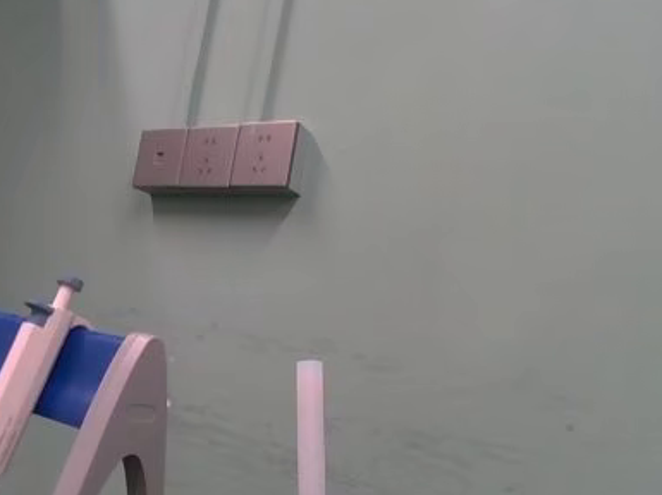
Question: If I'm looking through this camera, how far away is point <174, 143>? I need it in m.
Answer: ~0.941 metres.

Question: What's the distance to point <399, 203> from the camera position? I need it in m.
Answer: ~0.802 metres.

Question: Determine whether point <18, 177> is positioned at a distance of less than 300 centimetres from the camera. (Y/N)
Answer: Y.

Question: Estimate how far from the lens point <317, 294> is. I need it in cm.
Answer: ~82.1 centimetres.

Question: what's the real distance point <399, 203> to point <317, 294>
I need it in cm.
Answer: ~14.5 centimetres.

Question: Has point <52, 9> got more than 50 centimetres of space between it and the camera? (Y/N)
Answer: Y.

